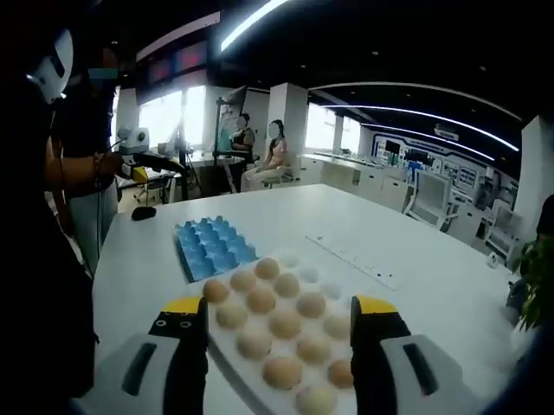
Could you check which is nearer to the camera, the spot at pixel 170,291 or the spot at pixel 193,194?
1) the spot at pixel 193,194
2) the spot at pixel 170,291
2)
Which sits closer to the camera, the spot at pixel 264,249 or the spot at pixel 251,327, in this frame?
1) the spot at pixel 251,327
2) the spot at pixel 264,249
1)
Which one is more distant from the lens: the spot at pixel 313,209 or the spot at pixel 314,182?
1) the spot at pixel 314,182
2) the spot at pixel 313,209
1)
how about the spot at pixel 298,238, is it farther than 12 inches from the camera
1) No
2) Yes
2)
